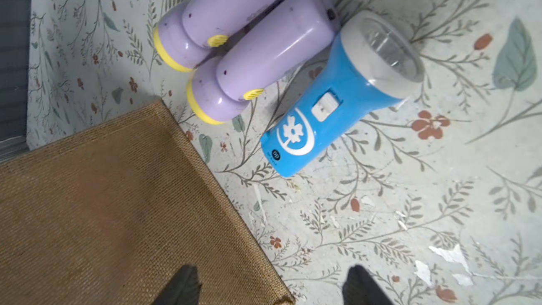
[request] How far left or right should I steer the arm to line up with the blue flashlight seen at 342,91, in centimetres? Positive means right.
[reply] 3.6
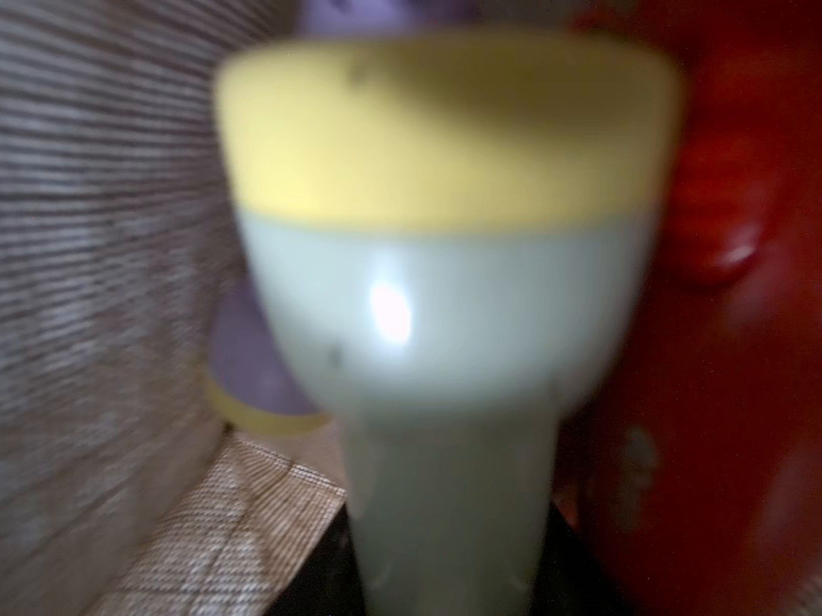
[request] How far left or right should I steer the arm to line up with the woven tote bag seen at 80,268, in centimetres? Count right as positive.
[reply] -6.6
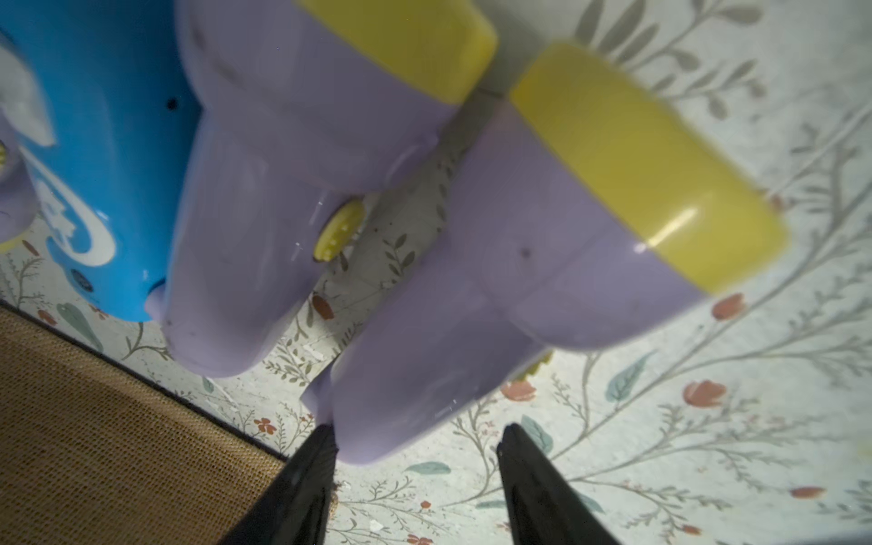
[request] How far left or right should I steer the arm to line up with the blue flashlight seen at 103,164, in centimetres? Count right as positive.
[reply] -7.3
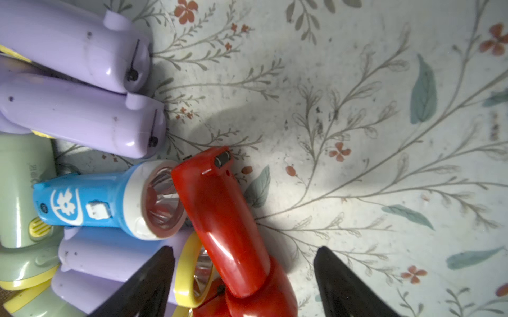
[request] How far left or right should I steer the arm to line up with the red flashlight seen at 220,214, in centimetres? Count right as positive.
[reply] -1.6
